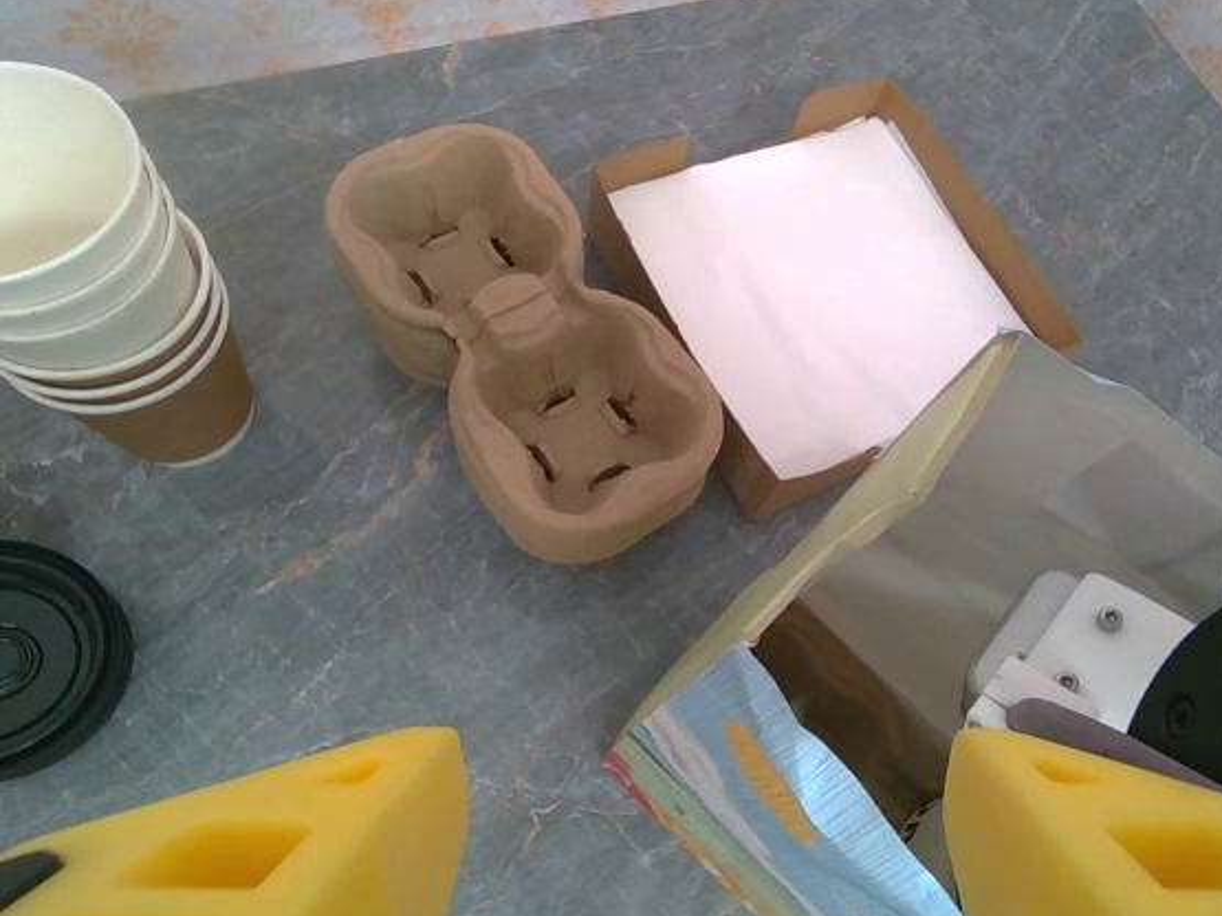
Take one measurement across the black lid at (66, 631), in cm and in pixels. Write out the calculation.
Physical size ≈ 8.0 cm
Opposite edges: (66, 558), (66, 756)
Apparent size = 756 − 558 = 198 px
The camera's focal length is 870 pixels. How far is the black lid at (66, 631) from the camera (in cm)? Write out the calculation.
Distance = focal length × physical size / apparent size = 870 × 8.0 / 198 = 35.2 cm
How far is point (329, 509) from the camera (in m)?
0.428
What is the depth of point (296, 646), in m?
0.401
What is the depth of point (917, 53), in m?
0.636
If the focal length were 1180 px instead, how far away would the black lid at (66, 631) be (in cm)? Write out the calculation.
Distance = focal length × physical size / apparent size = 1180 × 8.0 / 198 = 47.7 cm
